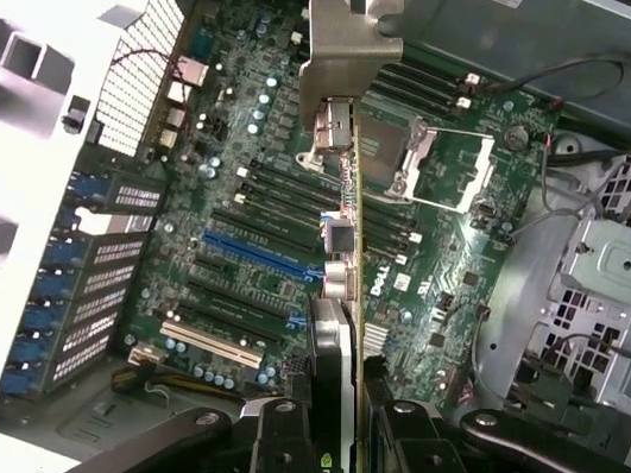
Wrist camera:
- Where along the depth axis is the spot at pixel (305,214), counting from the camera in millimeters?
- The depth is 390mm.
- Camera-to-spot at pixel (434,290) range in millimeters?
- It's about 398mm away.
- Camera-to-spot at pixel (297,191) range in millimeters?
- Somewhere near 389mm.
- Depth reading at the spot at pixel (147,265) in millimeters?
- Around 391mm.
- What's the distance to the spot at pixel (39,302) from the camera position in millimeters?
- It's about 278mm away.
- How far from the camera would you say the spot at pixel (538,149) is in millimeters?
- Roughly 397mm.
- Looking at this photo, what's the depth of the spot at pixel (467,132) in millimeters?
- Depth: 386mm.
